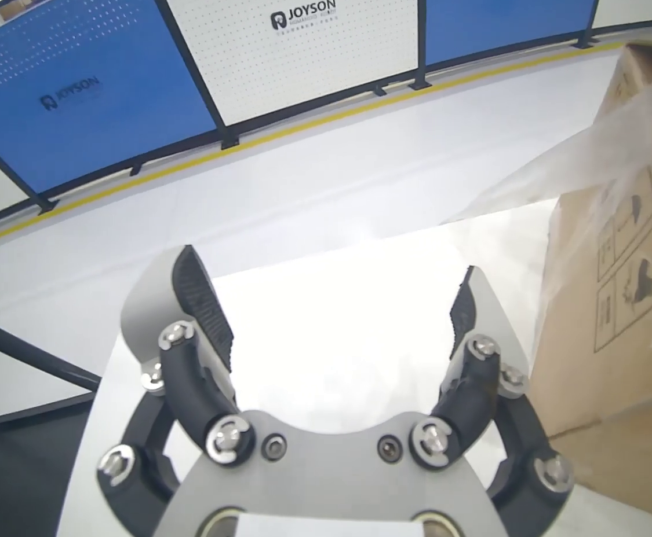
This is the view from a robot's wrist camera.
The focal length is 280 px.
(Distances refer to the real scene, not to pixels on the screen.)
spatial distance pixel (547,239) to pixel (284,53):
1.97 m
foreground pick, pixel (284,53) vs pixel (547,239):
pixel (547,239)
est. distance pixel (379,143) to pixel (583,486):
1.69 m
range to pixel (103,62):
1.39 m
